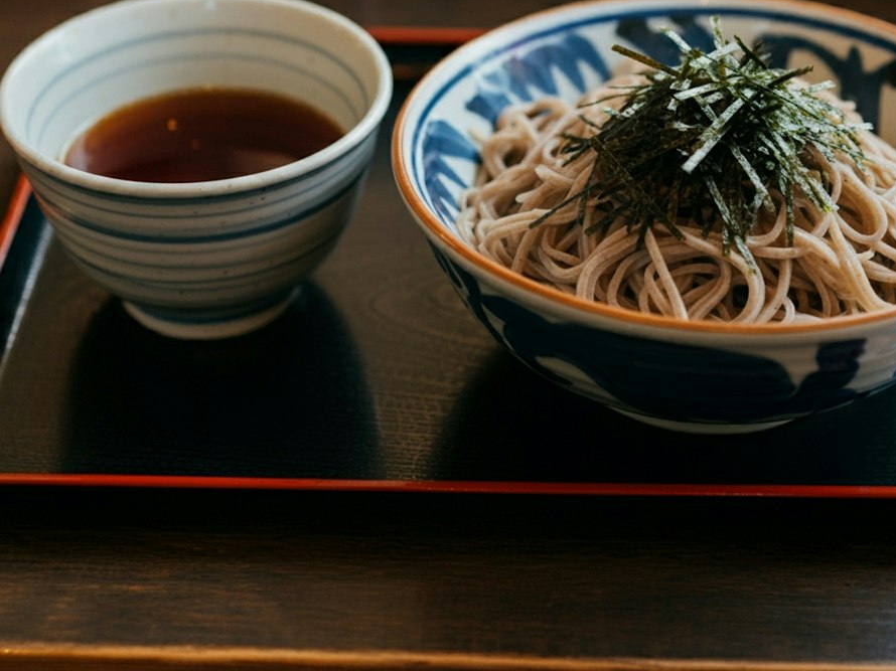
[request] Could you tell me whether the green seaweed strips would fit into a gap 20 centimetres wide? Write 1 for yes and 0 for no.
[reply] 1
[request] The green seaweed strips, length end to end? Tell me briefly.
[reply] A ruler laid along the green seaweed strips would read about 10.9 centimetres.
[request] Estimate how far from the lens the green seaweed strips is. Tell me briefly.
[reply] The green seaweed strips appears at a camera distance of 69.9 centimetres.
